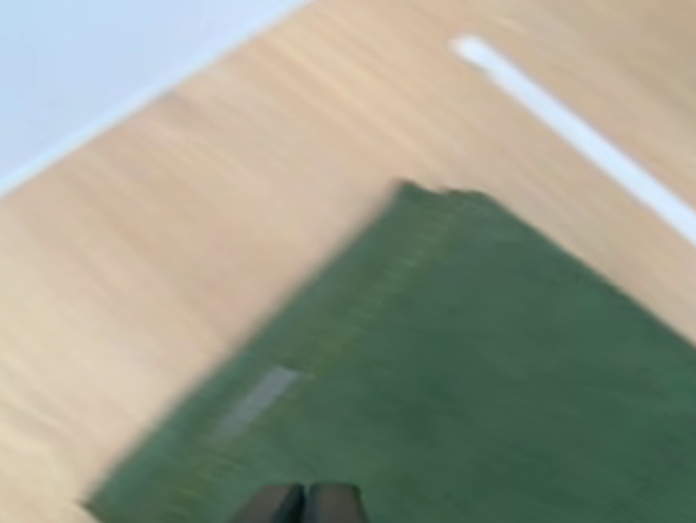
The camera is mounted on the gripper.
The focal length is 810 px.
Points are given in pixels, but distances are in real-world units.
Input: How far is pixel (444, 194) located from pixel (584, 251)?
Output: 6.2 cm
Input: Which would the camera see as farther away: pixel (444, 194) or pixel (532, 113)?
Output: pixel (532, 113)
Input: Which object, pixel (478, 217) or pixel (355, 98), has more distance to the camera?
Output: pixel (355, 98)
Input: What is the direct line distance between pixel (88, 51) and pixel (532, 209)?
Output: 16.6 cm
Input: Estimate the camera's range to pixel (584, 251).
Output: 29.9 cm
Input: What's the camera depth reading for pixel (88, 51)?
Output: 27.8 cm
